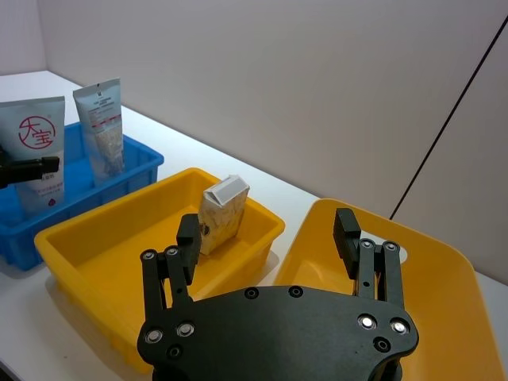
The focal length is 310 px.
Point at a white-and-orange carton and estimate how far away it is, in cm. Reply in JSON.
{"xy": [221, 206], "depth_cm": 37.5}
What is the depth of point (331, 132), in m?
0.556
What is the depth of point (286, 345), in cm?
10.3
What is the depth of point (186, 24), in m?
0.599
